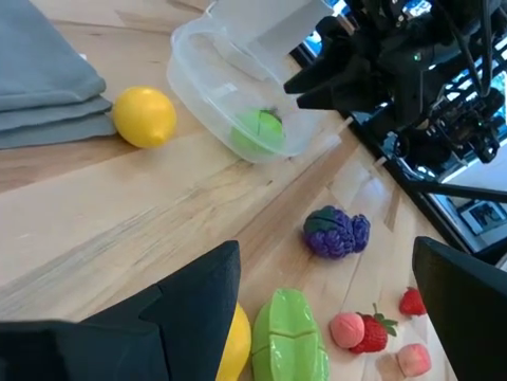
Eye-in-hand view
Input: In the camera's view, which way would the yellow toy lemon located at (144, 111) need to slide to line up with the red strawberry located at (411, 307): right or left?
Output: right
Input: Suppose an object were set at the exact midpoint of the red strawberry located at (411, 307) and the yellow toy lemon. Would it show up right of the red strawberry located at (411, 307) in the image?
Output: no
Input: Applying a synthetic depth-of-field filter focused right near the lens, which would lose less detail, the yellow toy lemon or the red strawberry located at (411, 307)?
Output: the yellow toy lemon
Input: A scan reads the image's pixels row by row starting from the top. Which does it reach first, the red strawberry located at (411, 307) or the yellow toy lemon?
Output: the yellow toy lemon
